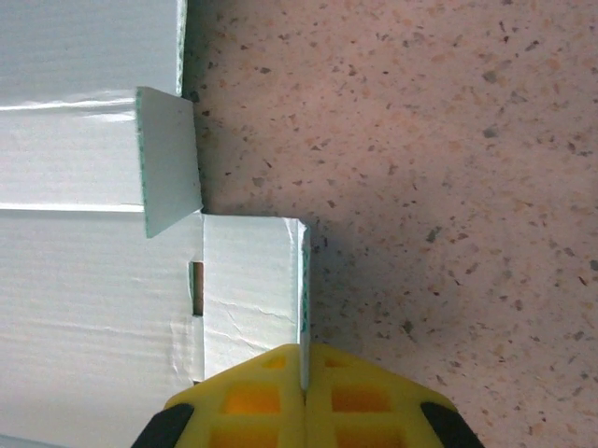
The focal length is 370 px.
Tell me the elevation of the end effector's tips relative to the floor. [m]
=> 0.037
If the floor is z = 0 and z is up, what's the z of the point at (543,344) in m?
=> 0.000
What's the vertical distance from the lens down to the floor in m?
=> 0.126
